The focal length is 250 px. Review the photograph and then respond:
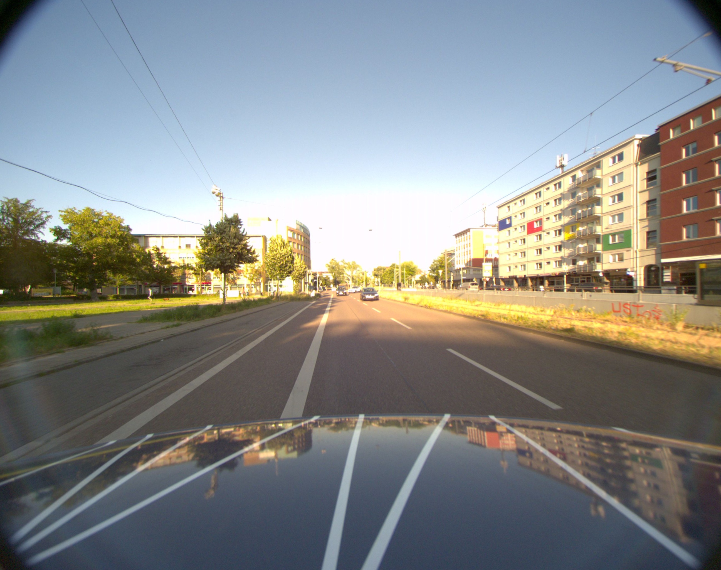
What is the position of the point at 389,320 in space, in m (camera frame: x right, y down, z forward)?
(1.29, 1.53, 12.03)

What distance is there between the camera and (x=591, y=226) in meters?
40.6

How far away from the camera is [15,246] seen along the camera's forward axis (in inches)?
1355

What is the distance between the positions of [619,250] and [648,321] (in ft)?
127

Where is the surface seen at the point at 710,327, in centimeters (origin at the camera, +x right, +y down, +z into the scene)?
(973, 109, 706)

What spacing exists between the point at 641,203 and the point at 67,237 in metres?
83.0

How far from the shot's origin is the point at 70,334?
283 inches

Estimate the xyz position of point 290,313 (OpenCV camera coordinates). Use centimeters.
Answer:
(-476, 173, 1696)

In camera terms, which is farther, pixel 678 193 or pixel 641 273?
pixel 641 273

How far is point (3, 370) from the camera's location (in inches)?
194

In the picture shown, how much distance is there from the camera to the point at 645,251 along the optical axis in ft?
108

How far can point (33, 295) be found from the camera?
3335 cm

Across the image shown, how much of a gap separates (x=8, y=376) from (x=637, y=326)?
52.1ft

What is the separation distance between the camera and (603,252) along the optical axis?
37.9 meters

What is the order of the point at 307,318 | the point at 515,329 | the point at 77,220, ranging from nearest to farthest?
the point at 515,329 → the point at 307,318 → the point at 77,220

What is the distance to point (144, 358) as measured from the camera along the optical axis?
20.3ft

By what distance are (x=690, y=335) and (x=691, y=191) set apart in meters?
37.2

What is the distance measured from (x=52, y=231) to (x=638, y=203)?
8365 cm

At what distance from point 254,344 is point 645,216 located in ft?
159

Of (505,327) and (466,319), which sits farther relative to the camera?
(466,319)

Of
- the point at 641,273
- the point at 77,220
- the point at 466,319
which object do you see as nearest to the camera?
the point at 466,319

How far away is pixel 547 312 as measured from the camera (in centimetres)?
1203

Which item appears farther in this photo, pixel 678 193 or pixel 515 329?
pixel 678 193
